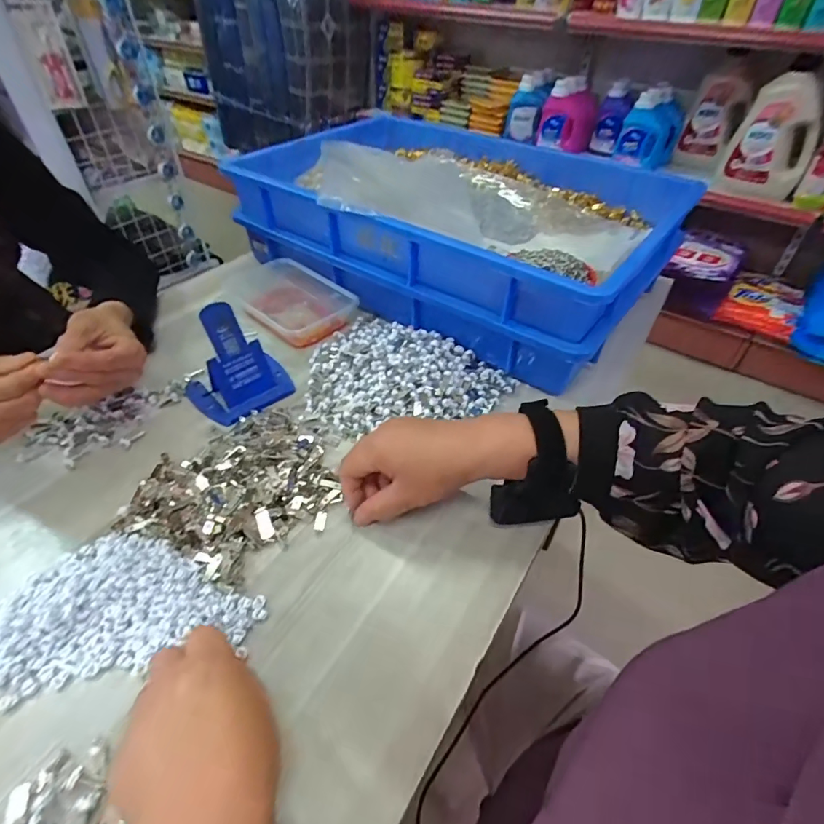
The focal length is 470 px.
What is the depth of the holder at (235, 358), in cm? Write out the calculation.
Edge pixels: (203, 307), (283, 399)
Actual size ≈ 12.5 cm
Apparent size = √((283 − 203)² + (399 − 307)²) = 122 px
Distance = focal length × actual size / apparent size = 470 × 12.5 / 122 = 48.2 cm
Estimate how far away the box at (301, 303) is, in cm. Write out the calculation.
Edge pixels: (240, 272), (341, 329)
Actual size ≈ 15.4 cm
Apparent size = √((341 − 240)² + (329 − 272)²) = 116 px
Distance = focal length × actual size / apparent size = 470 × 15.4 / 116 = 62.4 cm
